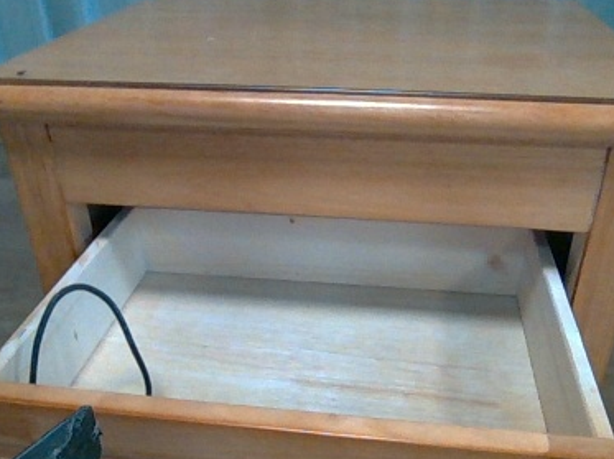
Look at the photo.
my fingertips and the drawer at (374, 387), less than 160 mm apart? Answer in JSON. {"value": false}
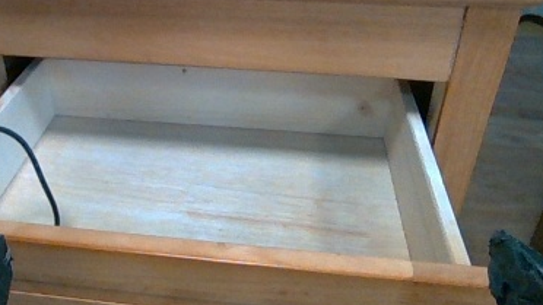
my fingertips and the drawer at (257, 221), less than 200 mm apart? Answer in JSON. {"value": false}
